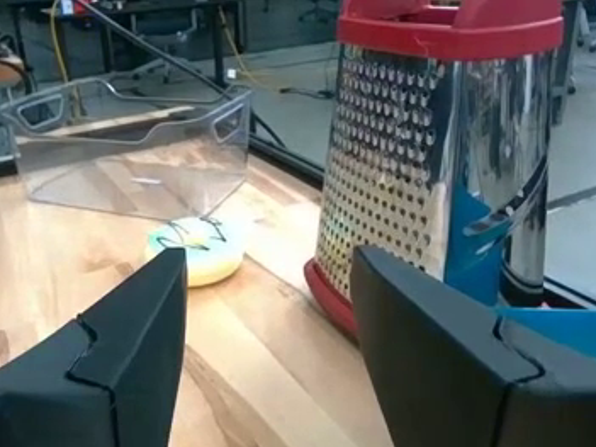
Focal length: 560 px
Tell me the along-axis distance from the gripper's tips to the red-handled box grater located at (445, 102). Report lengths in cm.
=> 17.6 cm along the approach axis.
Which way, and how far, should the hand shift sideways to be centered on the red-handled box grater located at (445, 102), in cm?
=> Close to 9.6 cm right.
